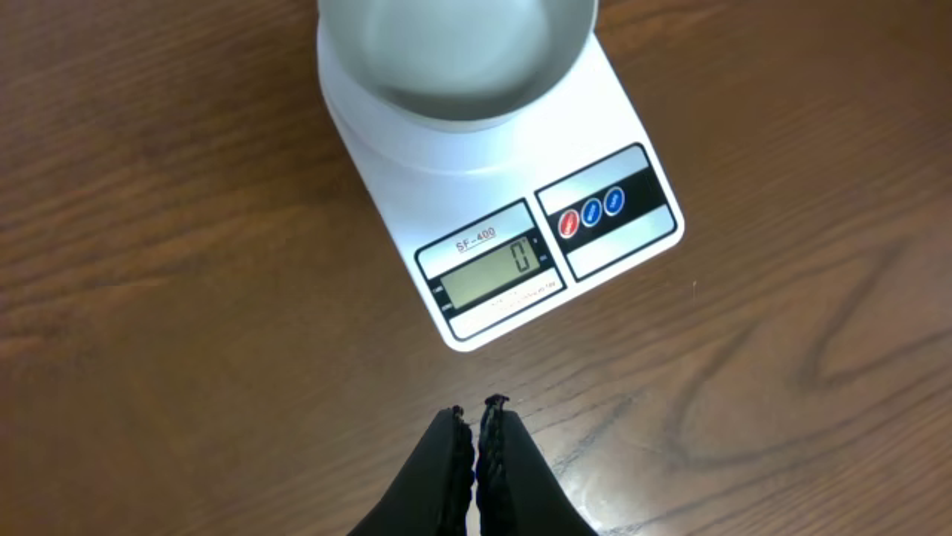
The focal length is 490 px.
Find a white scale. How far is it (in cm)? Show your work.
Location: (491, 177)
Edges: (374, 199), (616, 78)
Span in pixels = sqrt((616 - 374)^2 + (199 - 78)^2) = 271 px
True span ≈ 15.0 cm
Distance = focal length * true span / span in pixels = 490 * 15.0 / 271 = 27.1 cm
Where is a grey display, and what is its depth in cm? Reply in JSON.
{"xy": [491, 271], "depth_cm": 26.2}
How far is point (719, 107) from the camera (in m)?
0.296
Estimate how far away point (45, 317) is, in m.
0.263
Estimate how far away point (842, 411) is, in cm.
28.7
